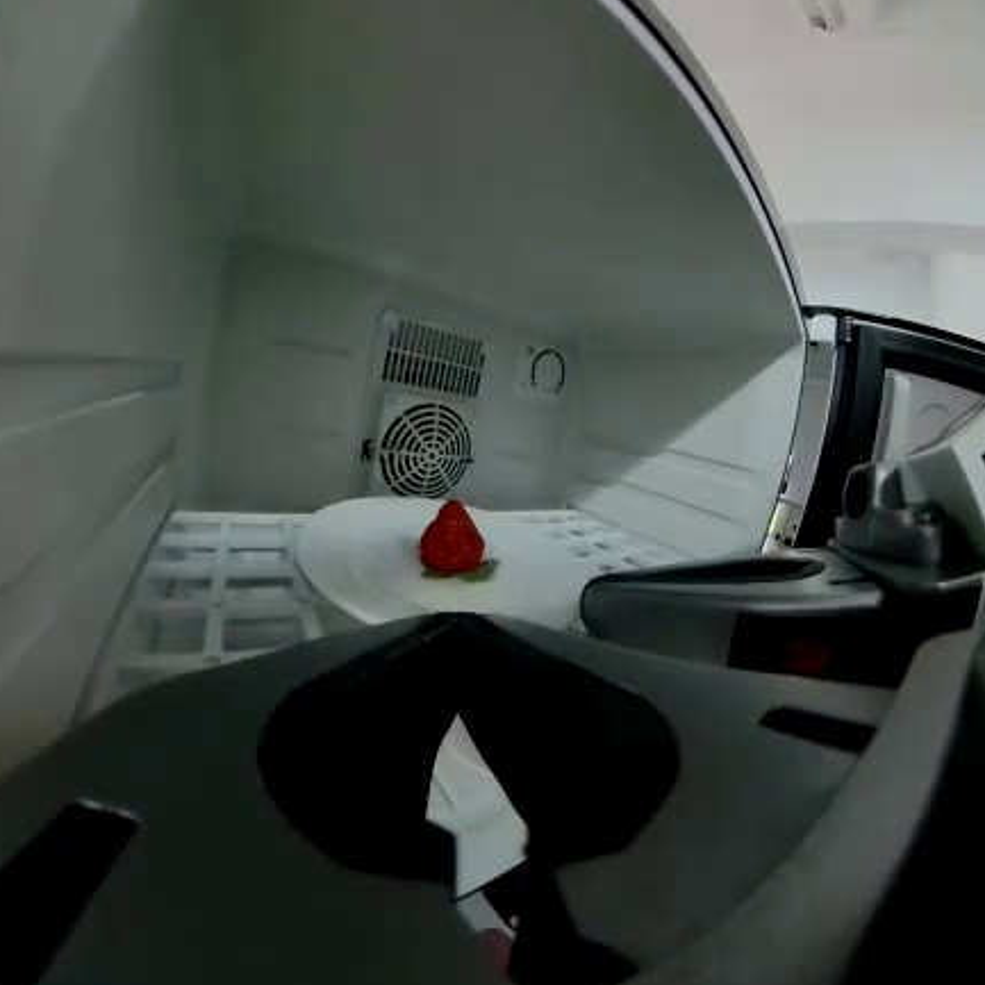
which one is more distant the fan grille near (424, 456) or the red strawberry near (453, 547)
Of the fan grille near (424, 456) and the red strawberry near (453, 547), the one sitting further away is the fan grille.
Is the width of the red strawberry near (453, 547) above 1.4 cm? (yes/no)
yes
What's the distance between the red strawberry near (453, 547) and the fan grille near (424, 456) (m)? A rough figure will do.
The distance of the red strawberry near (453, 547) from the fan grille near (424, 456) is about 0.11 m.
